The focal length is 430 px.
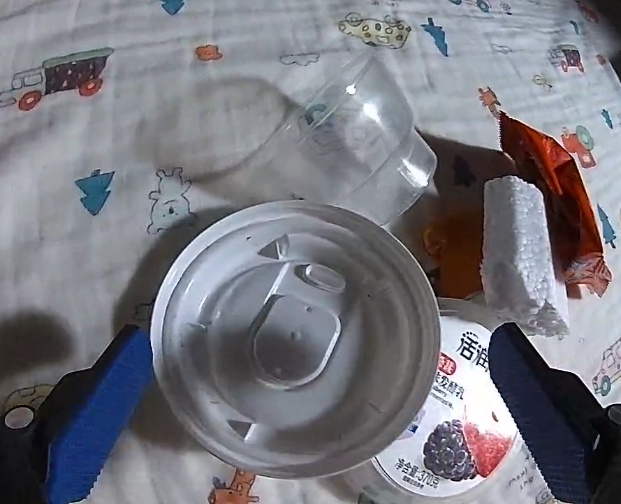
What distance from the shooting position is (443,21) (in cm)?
25.1

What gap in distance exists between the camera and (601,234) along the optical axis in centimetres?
24.0

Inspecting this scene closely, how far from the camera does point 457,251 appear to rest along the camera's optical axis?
0.181 meters

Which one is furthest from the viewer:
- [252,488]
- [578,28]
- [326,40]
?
[578,28]

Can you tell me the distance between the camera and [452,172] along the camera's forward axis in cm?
21.1

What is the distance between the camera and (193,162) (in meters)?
0.170

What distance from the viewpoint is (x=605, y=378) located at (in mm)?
206

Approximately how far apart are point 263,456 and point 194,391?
0.100ft

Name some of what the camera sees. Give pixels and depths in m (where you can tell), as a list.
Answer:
- orange snack wrapper [556, 195]: 0.171 m
- white foam block [519, 269]: 0.150 m
- yogurt tub [448, 440]: 0.150 m
- clear plastic lid [295, 340]

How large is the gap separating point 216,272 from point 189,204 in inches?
1.23

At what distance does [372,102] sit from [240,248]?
7.1 cm

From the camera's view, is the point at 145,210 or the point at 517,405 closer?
the point at 517,405

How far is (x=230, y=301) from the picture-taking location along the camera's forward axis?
153mm

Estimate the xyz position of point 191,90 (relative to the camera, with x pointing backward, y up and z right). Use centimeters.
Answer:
(-17.9, 7.2, -5.4)

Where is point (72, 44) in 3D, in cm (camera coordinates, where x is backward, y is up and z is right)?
(-16.6, 9.7, -11.6)

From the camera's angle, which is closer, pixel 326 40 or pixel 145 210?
pixel 145 210

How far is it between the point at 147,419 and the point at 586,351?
22.6 cm

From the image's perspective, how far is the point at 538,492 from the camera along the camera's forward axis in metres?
0.172
